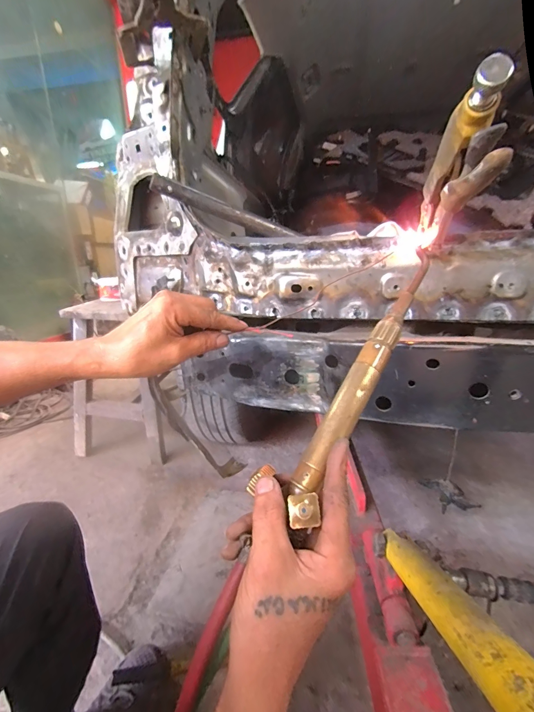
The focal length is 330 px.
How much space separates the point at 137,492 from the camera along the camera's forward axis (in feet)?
3.802

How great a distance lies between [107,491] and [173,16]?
1.254 metres

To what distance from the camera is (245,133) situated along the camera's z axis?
130.3cm

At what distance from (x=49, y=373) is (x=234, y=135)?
130.0 centimetres

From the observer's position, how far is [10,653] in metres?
0.400

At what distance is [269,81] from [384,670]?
1914 mm

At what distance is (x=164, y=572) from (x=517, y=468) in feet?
4.254

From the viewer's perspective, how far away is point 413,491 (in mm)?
1156

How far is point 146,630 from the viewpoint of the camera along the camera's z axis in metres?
0.750

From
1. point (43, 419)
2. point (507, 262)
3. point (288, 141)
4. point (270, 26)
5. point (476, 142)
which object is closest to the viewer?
point (476, 142)

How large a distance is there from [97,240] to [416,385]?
2.591 metres

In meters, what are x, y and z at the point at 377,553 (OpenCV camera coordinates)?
(0.188, 0.335, 0.559)

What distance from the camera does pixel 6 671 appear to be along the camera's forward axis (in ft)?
1.310

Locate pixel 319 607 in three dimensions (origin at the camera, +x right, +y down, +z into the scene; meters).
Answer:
(0.032, 0.155, 0.203)

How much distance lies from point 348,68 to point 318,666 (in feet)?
7.535

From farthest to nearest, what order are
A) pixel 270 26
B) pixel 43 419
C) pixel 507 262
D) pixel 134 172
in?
pixel 43 419 → pixel 270 26 → pixel 134 172 → pixel 507 262

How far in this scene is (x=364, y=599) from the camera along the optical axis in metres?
0.614

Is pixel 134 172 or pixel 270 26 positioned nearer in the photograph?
pixel 134 172

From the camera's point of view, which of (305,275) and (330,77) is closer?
(305,275)

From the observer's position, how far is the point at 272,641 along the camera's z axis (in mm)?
196

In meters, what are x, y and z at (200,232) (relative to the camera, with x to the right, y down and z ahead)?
(-0.105, -0.193, 0.514)

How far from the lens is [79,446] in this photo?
1.302m

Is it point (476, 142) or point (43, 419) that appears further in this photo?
point (43, 419)
